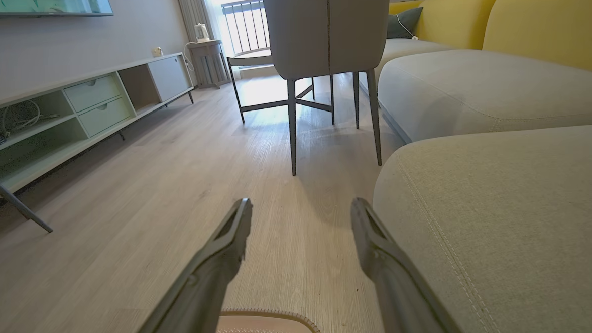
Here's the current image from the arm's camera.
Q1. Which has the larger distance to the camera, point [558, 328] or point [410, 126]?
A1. Point [410, 126]

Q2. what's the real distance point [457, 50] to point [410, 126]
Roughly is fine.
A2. About 60 centimeters

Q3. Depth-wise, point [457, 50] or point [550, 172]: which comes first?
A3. Point [550, 172]

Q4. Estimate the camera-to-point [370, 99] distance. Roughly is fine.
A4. About 103 centimeters

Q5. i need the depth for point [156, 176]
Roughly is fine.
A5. About 137 centimeters

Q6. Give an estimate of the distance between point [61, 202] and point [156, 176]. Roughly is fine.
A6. About 49 centimeters

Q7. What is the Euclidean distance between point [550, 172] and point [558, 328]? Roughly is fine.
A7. About 22 centimeters

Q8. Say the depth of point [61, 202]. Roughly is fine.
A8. About 128 centimeters

